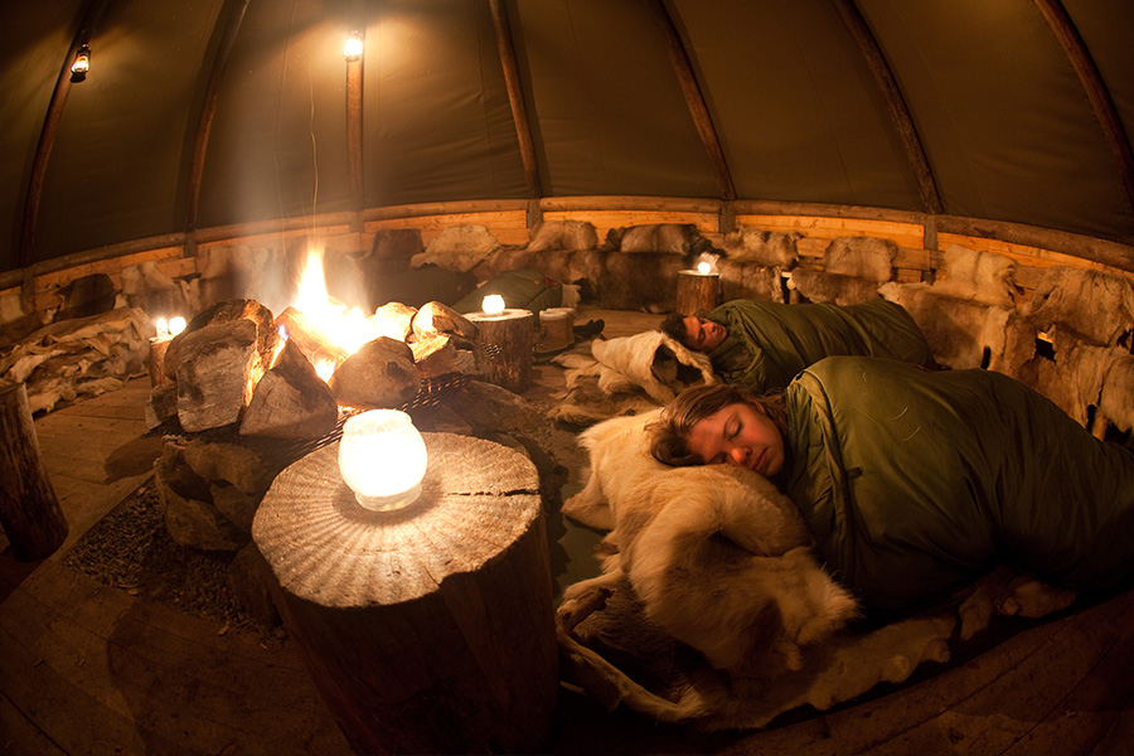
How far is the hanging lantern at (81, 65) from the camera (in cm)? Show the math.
Edge pixels: (87, 43), (74, 84)
True size ≈ 33.2 cm
Size in the image = √((87 - 74)² + (84 - 43)²) = 43 px
Focal length ≈ 560 px
Depth = focal length × true size / size in the image = 560 × 33.2 / 43 = 432.4 cm
